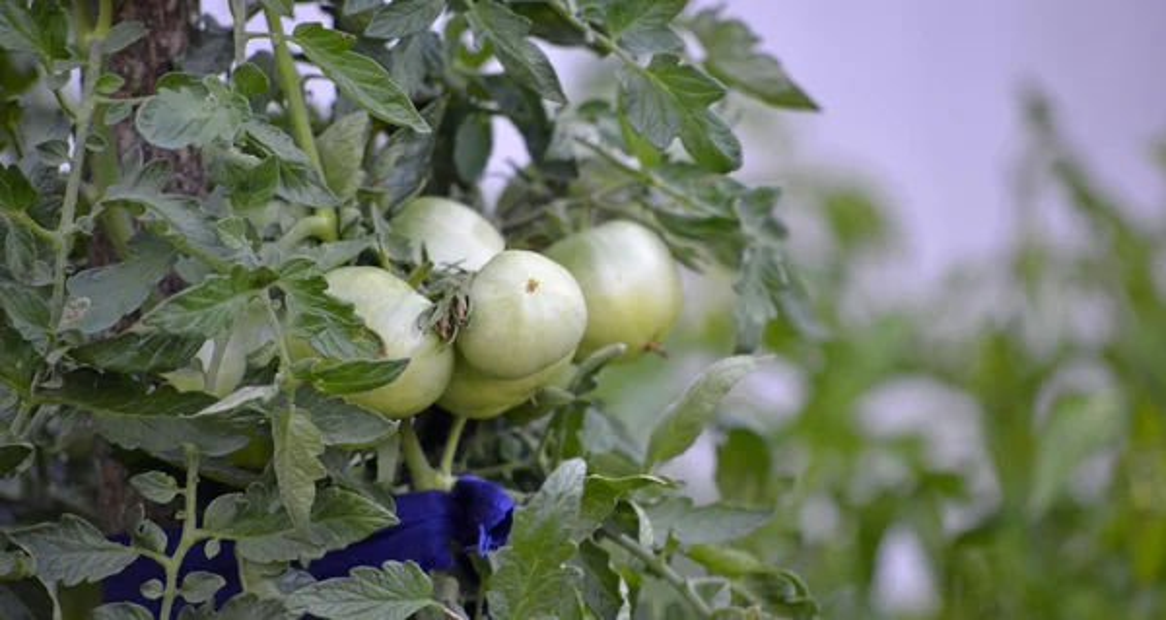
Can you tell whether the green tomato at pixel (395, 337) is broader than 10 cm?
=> no
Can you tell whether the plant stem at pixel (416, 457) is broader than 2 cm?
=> no
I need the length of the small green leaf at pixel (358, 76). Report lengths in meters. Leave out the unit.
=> 0.068
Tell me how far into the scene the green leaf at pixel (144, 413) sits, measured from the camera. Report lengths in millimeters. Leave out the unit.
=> 807
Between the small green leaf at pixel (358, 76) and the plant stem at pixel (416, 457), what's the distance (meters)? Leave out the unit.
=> 0.184
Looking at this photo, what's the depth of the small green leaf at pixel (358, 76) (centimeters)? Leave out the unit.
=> 81.1
